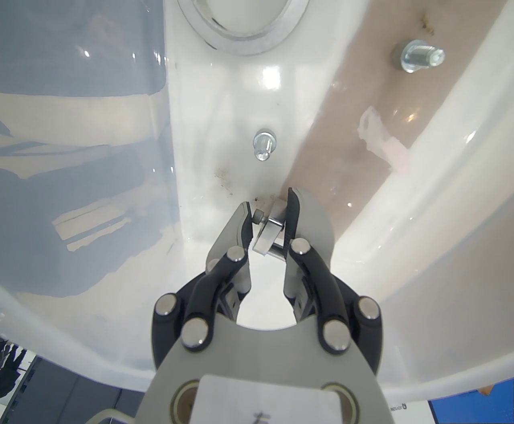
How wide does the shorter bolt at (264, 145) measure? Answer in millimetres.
13 mm
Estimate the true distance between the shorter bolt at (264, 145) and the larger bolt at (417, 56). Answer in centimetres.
7.8 cm
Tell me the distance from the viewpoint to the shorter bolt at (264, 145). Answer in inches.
4.3 in
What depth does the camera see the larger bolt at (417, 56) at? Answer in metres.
0.075 m
